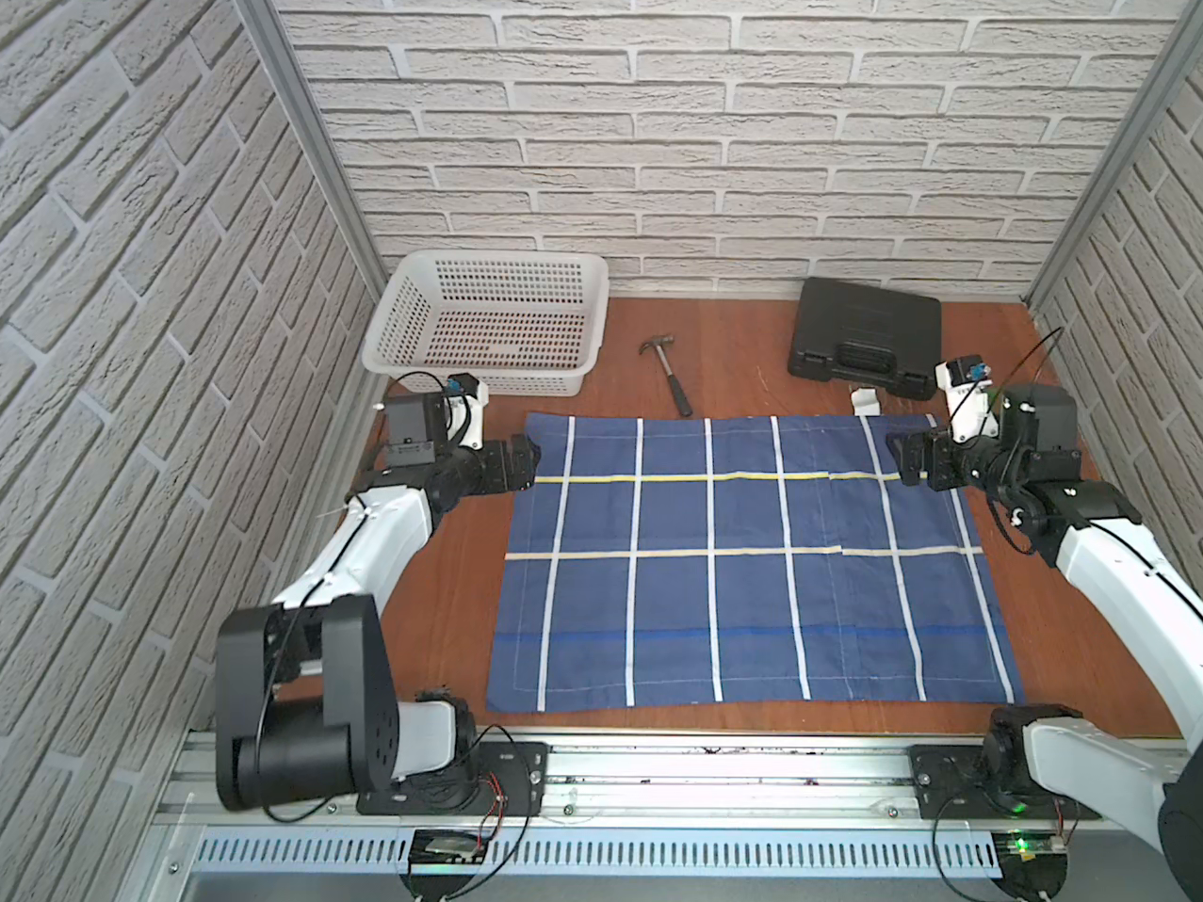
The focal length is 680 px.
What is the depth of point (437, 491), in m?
0.656
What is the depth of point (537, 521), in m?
0.956
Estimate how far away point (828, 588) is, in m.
0.887
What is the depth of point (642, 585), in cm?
90.0
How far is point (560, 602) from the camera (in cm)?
89.7
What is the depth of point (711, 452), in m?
1.027
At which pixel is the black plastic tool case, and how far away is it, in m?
(850, 334), 1.122 m
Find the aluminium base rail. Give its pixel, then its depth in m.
(745, 794), 0.753 m
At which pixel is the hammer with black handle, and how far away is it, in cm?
(659, 343), 115.0 cm
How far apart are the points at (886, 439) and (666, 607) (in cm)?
35.1
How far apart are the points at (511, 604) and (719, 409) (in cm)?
42.2
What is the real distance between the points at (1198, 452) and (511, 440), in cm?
88.0
